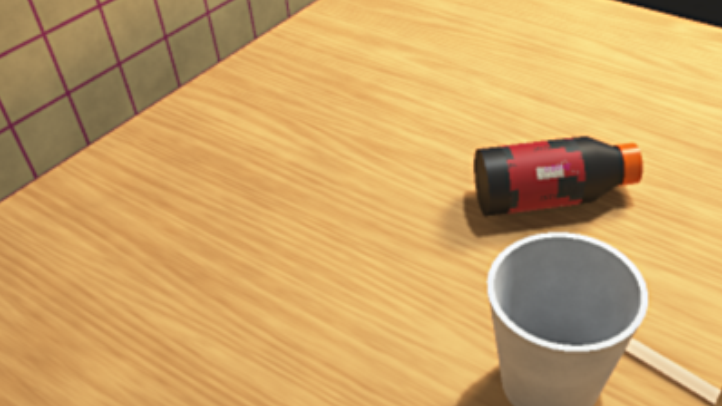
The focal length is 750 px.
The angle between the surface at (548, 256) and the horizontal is 81°.
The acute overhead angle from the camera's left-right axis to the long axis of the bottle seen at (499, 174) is 6°.
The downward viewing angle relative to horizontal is 41°.
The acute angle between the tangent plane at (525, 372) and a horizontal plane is 81°.
